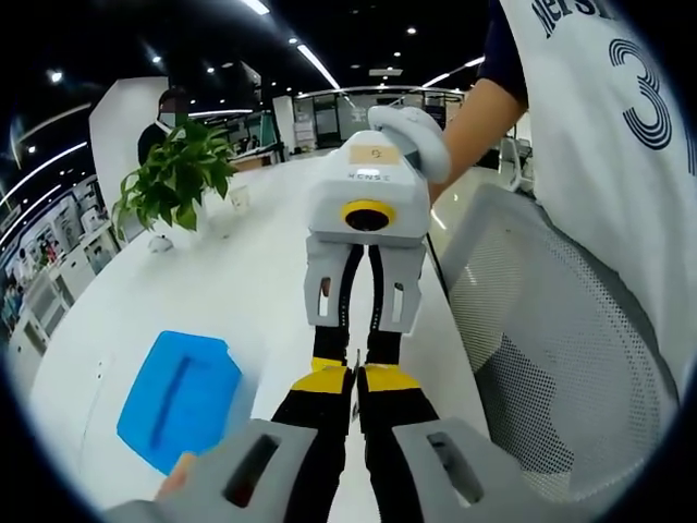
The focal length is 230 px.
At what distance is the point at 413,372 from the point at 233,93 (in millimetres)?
6005

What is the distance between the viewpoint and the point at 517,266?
0.735 feet

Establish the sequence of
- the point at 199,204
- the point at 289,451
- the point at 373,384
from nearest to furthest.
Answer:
1. the point at 289,451
2. the point at 373,384
3. the point at 199,204

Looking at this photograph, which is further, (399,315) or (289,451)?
(399,315)

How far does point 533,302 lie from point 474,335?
0.10 meters

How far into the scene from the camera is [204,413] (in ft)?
0.57

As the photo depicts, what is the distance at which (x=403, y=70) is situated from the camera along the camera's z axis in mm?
3975

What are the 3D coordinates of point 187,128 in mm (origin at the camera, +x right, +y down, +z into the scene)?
(-417, -338, 394)

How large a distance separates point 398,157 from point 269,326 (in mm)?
269

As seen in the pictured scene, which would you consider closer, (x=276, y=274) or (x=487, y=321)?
(x=487, y=321)

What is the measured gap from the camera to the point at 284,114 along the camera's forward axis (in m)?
5.10

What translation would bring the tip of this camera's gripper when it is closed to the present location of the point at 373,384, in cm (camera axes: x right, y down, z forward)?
(0.5, -0.6, -2.7)

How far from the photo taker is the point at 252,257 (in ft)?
1.46

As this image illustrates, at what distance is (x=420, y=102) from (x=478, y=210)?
21.202 feet

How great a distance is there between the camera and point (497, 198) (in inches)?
10.12

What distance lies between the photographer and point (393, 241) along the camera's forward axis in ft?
0.48

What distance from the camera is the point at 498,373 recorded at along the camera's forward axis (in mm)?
212

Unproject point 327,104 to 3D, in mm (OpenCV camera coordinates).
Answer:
(-672, -4215, 5084)

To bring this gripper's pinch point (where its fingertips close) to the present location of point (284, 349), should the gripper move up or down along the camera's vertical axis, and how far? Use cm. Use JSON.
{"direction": "down", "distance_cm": 4.9}

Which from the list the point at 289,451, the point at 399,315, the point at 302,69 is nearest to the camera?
the point at 289,451

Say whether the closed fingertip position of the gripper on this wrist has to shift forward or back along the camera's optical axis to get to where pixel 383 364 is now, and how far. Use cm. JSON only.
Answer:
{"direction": "forward", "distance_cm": 1.9}

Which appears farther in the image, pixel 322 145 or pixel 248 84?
pixel 322 145

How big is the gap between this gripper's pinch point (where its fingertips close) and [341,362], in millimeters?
25

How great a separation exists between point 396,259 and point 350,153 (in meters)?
0.08

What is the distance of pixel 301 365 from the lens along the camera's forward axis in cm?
23.6

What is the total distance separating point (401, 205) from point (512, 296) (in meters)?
0.22

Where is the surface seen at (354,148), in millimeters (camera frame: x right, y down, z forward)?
(1, -57, 107)
